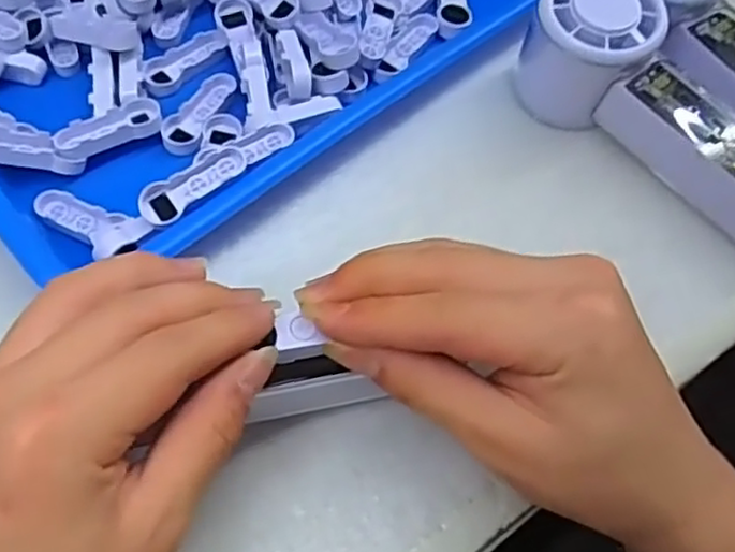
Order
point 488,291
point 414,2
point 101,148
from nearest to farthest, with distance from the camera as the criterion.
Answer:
point 488,291 < point 101,148 < point 414,2

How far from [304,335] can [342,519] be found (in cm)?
7.5

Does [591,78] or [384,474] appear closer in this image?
[384,474]

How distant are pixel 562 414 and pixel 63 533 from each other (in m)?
0.150

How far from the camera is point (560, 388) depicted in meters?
0.237

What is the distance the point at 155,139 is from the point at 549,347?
0.707 feet

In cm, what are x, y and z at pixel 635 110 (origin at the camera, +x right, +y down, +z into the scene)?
(12.2, -7.7, 35.4)

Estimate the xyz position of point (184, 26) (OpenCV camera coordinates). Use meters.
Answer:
(-0.100, -0.134, 0.388)

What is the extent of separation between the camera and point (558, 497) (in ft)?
0.831

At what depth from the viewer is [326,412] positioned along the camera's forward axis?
0.996 ft

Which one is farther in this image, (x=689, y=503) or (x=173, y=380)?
(x=689, y=503)

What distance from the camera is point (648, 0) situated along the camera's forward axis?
35.5cm

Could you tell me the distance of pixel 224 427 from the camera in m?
0.228

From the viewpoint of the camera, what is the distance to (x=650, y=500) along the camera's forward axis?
0.806 ft

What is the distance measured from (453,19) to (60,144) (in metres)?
0.217

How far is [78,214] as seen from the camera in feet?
1.072

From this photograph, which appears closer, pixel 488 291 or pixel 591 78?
pixel 488 291

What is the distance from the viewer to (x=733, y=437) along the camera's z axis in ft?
1.972

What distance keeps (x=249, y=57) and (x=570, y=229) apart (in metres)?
0.174

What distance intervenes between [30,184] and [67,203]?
0.76 inches

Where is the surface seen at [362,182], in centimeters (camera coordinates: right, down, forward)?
(-0.4, -4.6, 36.0)

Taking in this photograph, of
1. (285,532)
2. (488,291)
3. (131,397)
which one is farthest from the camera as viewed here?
(285,532)

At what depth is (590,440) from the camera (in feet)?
0.781
